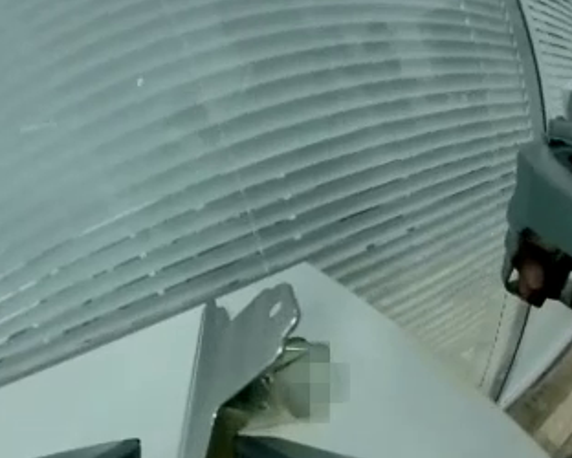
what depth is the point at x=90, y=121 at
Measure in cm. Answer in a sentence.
In camera coordinates, the point at x=90, y=121 has a depth of 20.6 cm.
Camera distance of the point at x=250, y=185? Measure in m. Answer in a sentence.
Seen from the camera, the point at x=250, y=185 lies at a depth of 0.292 m.
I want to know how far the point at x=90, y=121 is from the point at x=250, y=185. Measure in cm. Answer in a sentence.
Between the point at x=90, y=121 and the point at x=250, y=185, the distance is 16.3 cm.
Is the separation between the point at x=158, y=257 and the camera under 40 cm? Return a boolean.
true
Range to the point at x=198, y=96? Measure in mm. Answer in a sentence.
The depth of the point at x=198, y=96 is 245 mm.
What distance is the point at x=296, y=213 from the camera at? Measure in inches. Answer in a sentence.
From where the picture was taken, the point at x=296, y=213 is about 12.5 in away.
